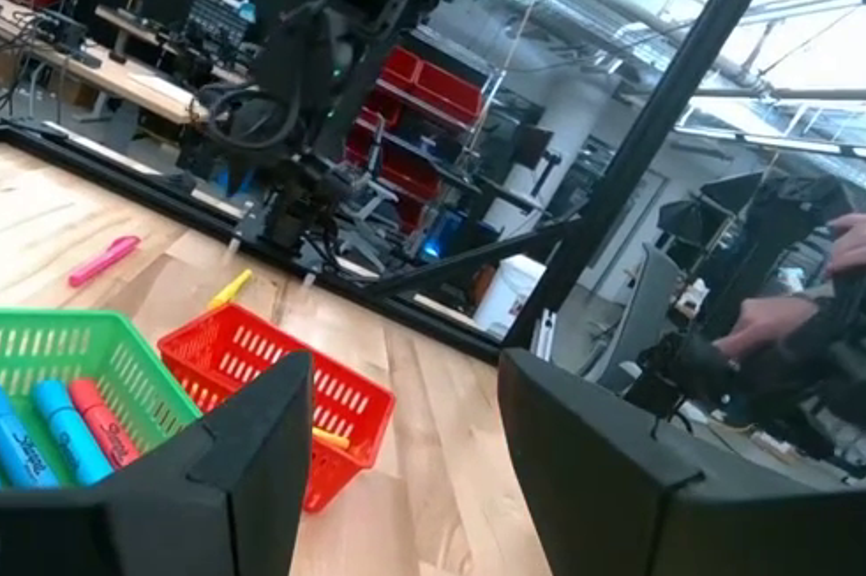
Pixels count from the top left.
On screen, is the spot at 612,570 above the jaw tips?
no

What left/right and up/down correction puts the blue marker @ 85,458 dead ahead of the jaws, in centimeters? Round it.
left 15cm, then down 13cm

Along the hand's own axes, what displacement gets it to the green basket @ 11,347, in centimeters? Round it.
left 20cm, then down 9cm, then forward 19cm

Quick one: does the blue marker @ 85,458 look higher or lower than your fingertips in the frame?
lower

